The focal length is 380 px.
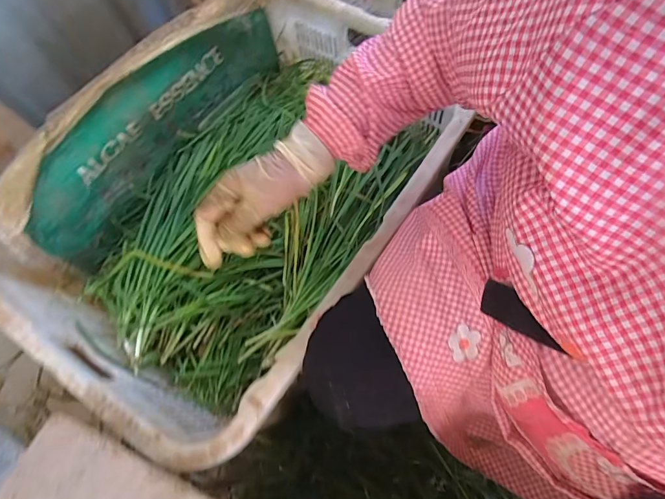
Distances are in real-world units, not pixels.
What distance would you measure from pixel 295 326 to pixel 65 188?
39.4cm

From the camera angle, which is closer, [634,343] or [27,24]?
[634,343]

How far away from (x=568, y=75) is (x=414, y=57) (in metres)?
0.20

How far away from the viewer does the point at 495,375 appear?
344mm

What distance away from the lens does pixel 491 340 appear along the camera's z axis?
0.34 meters

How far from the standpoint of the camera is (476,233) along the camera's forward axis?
0.36 m

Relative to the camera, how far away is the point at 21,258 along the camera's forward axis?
55.8cm

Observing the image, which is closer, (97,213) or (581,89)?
(581,89)

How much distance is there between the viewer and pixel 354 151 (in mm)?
372

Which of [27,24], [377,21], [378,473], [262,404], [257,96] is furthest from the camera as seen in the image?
[27,24]

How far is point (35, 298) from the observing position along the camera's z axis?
0.57 m

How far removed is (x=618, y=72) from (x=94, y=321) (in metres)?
0.72

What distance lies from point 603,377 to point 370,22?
64.7 cm

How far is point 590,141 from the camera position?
0.16m

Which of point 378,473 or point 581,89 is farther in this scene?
point 378,473

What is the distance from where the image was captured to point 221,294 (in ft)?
1.90

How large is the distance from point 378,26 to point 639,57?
60.2 centimetres

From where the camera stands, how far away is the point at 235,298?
577 millimetres

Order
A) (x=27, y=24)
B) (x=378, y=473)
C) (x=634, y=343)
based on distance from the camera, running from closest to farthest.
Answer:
(x=634, y=343)
(x=378, y=473)
(x=27, y=24)

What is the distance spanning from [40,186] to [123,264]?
0.15m

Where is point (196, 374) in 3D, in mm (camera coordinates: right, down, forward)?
(-193, 181, 564)

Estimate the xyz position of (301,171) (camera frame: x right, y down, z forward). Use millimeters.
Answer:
(-27, -73, 360)

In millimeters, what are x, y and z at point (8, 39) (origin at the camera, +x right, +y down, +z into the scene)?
(-678, -443, 877)
